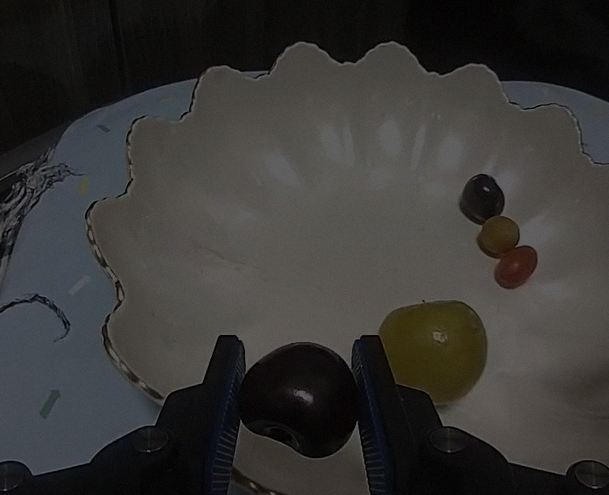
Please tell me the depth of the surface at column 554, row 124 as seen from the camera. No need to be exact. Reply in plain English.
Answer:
The surface at column 554, row 124 appears at a camera distance of 27 cm.
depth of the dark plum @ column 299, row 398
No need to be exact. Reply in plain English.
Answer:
The camera is separated from the dark plum @ column 299, row 398 by 10 cm.
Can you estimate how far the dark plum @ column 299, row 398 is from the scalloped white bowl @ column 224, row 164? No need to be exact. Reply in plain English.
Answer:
A straight line from the scalloped white bowl @ column 224, row 164 to the dark plum @ column 299, row 398 would be 19 cm long.
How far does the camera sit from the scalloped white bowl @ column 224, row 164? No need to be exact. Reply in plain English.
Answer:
Relative to the camera, the scalloped white bowl @ column 224, row 164 sits at a depth of 27 cm.
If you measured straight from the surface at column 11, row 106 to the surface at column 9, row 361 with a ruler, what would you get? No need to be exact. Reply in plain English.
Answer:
The distance of the surface at column 11, row 106 from the surface at column 9, row 361 is about 26 cm.
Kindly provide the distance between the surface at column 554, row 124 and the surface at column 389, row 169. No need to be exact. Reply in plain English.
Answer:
The segment joining the surface at column 554, row 124 and the surface at column 389, row 169 has a length of 11 cm.
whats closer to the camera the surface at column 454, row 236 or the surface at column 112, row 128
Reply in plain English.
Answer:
Of the surface at column 454, row 236 and the surface at column 112, row 128, the lower depth value goes to the surface at column 454, row 236.
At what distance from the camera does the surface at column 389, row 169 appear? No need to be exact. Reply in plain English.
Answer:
The surface at column 389, row 169 lies at roughly 30 cm from the camera.
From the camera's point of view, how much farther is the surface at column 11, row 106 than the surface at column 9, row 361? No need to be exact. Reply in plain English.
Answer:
The difference in camera distance, the surface at column 11, row 106 minus the surface at column 9, row 361, is 16 cm.
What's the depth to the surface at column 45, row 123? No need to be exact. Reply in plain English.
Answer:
The depth of the surface at column 45, row 123 is 40 cm.
